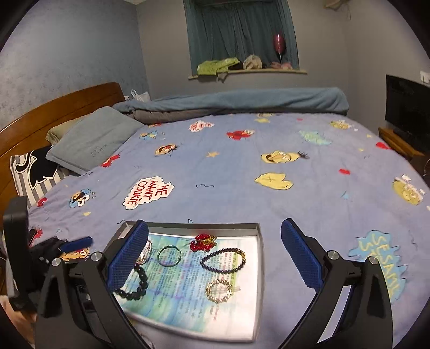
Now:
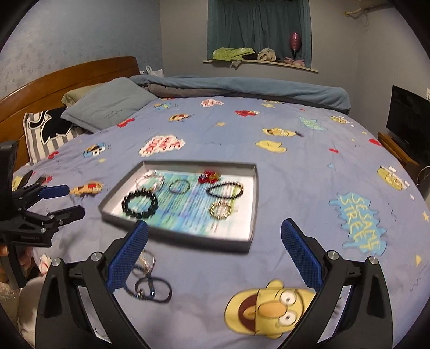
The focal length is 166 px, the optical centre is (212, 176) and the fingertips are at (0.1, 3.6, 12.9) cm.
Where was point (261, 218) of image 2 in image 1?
[269, 296]
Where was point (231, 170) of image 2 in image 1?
[229, 231]
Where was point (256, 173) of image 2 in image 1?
[259, 233]
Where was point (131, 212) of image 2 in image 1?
[119, 292]
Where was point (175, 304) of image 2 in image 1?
out of view
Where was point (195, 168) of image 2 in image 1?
[185, 231]
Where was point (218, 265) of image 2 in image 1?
out of view
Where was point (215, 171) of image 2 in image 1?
[210, 233]
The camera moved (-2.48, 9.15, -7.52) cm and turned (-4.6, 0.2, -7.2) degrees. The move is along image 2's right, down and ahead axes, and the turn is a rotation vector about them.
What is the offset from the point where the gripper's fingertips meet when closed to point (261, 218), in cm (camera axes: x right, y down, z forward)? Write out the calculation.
Same point in image 1: (269, 296)
Lens distortion: too large to triangulate
Estimated depth ≈ 26.9 cm
Right of the camera ≈ 8.4 cm
Down from the camera ≈ 7.3 cm
Offset = (right, down, depth) - fingertips = (8.4, 7.3, 26.9) - (0.1, 3.6, 12.9) = (8.3, 3.7, 14.0) cm
Would the fingertips close on that exact spot? no
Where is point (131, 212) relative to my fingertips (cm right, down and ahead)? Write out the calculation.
Same point in image 1: (119, 292)
Lens distortion: too large to triangulate
Estimated depth ≈ 28.7 cm
Right of the camera ≈ -15.8 cm
Down from the camera ≈ 7.1 cm
Offset = (right, down, depth) - fingertips = (-15.8, 7.1, 28.7) - (0.1, 3.6, 12.9) = (-15.9, 3.5, 15.8) cm
Would the fingertips close on that exact spot? no
